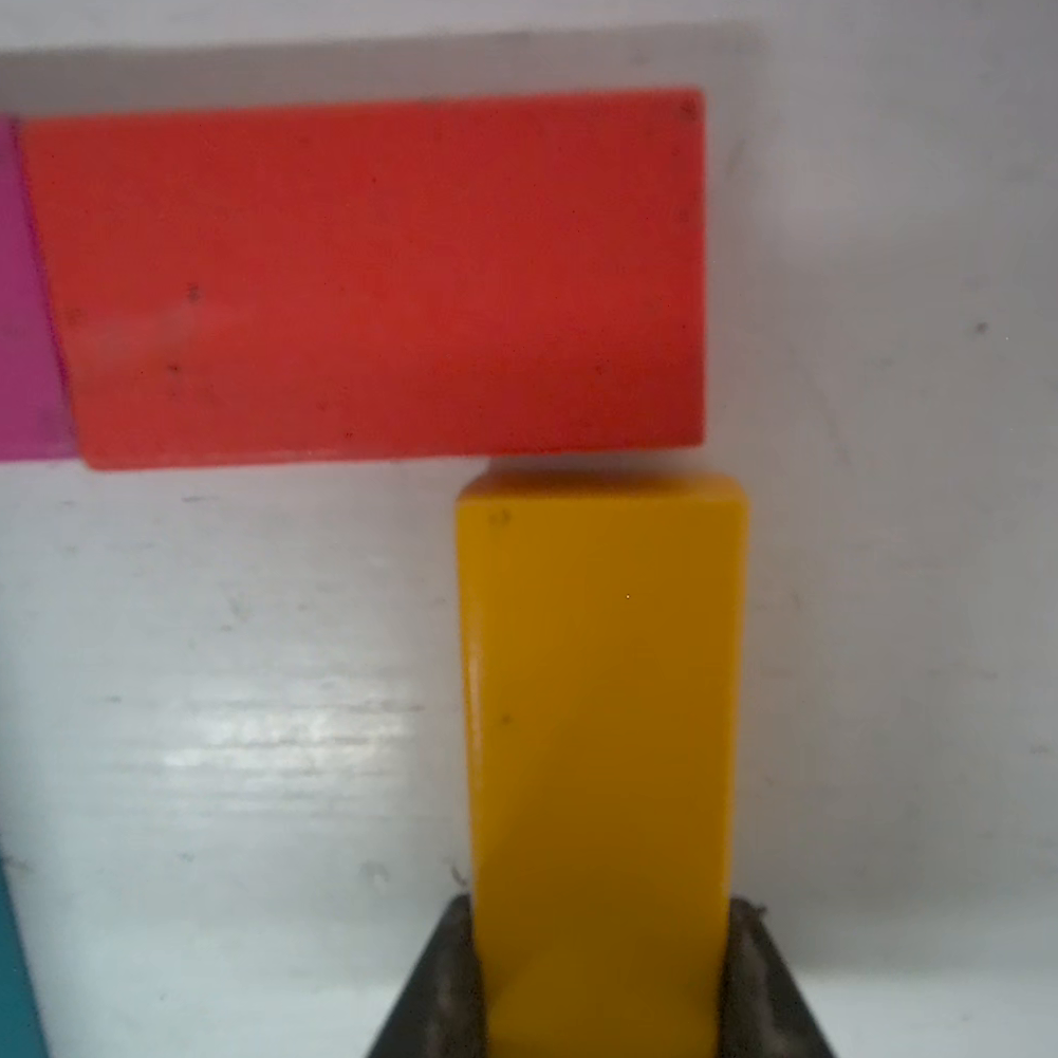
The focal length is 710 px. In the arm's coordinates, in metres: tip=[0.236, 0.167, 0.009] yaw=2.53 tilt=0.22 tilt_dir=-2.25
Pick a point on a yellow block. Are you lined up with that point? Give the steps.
Yellow block: pixel (555, 789)
Spot straight below the gripper: (623, 944)
Offset right in the picture ≈ -0.008 m
Offset up in the picture ≈ 0.029 m
Picture right, in the arm's axes = (cos(yaw), sin(yaw)) = (cos(2.53), sin(2.53)) = (-0.819, 0.574)
Picture up, in the arm's axes = (-sin(yaw), cos(yaw)) = (-0.574, -0.819)
Move = offset right × picture right + offset up × picture up = -0.008 × (-0.819, 0.574) + 0.029 × (-0.574, -0.819) = (-0.010, -0.028) m
Target = tip + move = (0.236, 0.167) + (-0.010, -0.028) = (0.226, 0.139) m
Length of the move = √((-0.010)² + (-0.028)²) = 0.030 m
Lined up (within 0.02 m)? 0.030 ≥ 0.02, so no
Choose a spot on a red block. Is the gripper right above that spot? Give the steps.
Red block: pixel (357, 278)
Spot straight below the gripper: (623, 944)
Offset right in the picture ≈ -0.027 m
Offset up in the picture ≈ 0.077 m
Picture right, in the arm's axes = (cos(yaw), sin(yaw)) = (cos(2.53), sin(2.53)) = (-0.819, 0.574)
Picture up, in the arm's axes = (-sin(yaw), cos(yaw)) = (-0.574, -0.819)
Move = offset right × picture right + offset up × picture up = -0.027 × (-0.819, 0.574) + 0.077 × (-0.574, -0.819) = (-0.022, -0.079) m
Target = tip + move = (0.236, 0.167) + (-0.022, -0.079) = (0.214, 0.088) m
Length of the move = √((-0.022)² + (-0.079)²) = 0.082 m
Lined up (within 0.02 m)? 0.082 ≥ 0.02, so no
